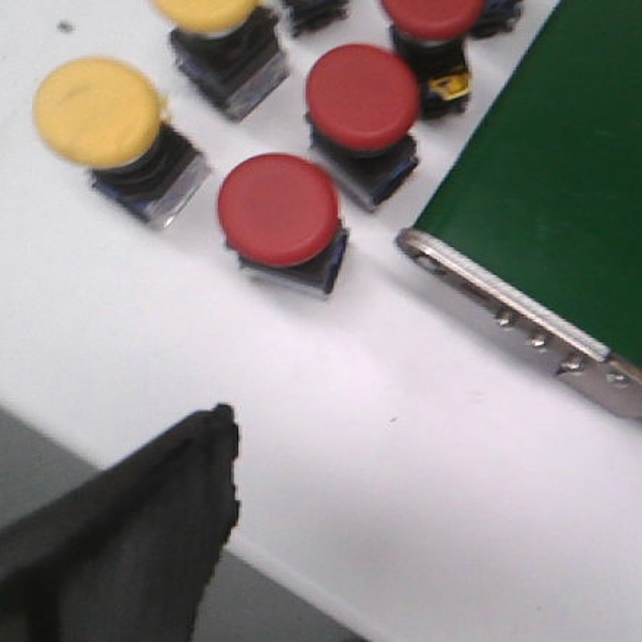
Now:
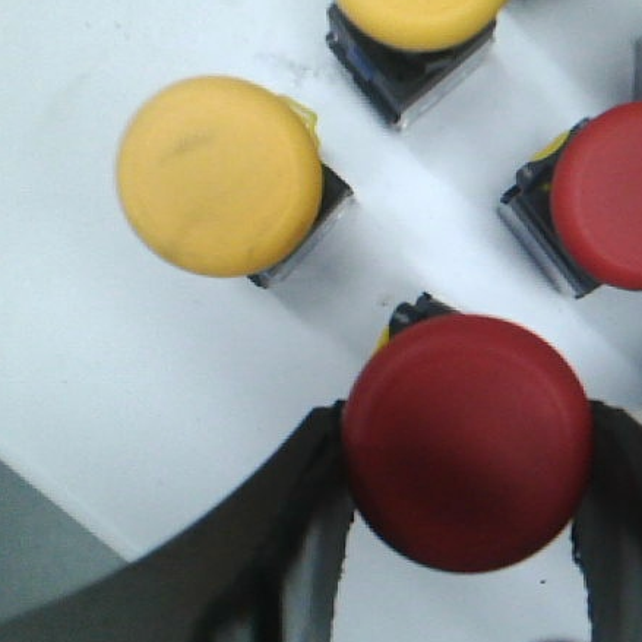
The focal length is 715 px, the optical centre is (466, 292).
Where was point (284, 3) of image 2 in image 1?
[149, 52]
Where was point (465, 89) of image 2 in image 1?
[281, 92]
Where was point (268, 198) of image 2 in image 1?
[126, 116]
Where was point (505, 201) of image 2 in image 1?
[310, 150]
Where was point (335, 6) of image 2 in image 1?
[173, 33]
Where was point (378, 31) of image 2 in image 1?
[185, 20]
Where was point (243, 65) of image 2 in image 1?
hidden
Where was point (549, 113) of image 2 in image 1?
hidden
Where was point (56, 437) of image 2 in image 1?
[5, 361]
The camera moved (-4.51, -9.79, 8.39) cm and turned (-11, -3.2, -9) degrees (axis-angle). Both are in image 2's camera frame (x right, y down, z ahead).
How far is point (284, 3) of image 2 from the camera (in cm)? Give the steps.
Match in image 1: (149, 52)
Lens distortion: small
Without the rotation = (149, 52) rotated by (11, 3.2, 9) degrees = (223, -154)
Shift in y = -154 - 3 = -157 px
Pixels from centre = -154 - 292 = -446 px
Depth = (focal length * move down - pixels from centre * move ahead) / shift = (715 * (-9.79) - (-446) * 8.39) / (-157) = (-6999.85 - (-3741.94)) / (-157) = -3257.91 / (-157) = 20.8 cm
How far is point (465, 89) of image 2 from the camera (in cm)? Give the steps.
Match in image 1: (281, 92)
Lens distortion: small
Without the rotation = (281, 92) rotated by (11, 3.2, 9) degrees = (357, -89)
Shift in y = -89 - 89 = -178 px
Pixels from centre = -89 - 292 = -381 px
Depth = (focal length * move down - pixels from centre * move ahead) / shift = (715 * (-9.79) - (-381) * 8.39) / (-178) = (-6999.85 - (-3196.59)) / (-178) = -3803.26 / (-178) = 21.4 cm
